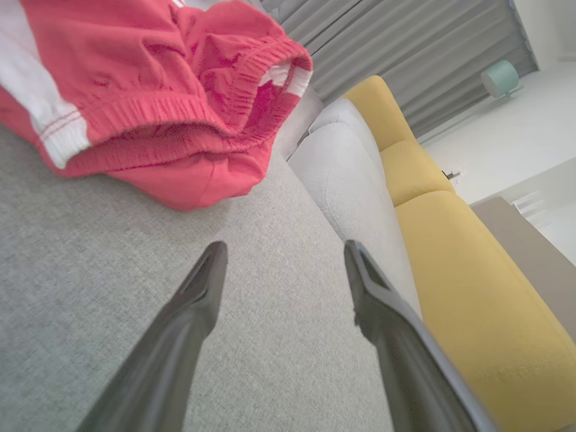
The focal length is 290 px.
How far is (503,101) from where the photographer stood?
2.949 meters

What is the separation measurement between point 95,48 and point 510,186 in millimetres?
2194

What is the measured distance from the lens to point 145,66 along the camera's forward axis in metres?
0.133

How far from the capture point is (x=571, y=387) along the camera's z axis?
0.667m

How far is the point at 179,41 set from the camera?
0.471ft

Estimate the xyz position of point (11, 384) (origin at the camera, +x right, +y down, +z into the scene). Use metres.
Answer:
(-0.104, 0.063, 0.100)

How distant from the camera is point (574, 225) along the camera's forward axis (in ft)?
5.232

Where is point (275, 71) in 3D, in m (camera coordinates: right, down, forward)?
(-0.009, -0.108, 0.221)

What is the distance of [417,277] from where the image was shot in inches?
44.16

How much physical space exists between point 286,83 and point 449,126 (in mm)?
3644

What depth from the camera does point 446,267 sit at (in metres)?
1.085

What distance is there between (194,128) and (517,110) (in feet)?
10.917

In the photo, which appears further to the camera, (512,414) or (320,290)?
(512,414)

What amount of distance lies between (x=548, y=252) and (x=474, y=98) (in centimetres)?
270.3

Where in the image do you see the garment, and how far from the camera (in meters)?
[141,102], 0.135 meters

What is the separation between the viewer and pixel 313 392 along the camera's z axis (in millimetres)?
221

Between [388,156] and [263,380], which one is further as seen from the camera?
[388,156]

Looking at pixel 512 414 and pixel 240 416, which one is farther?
pixel 512 414
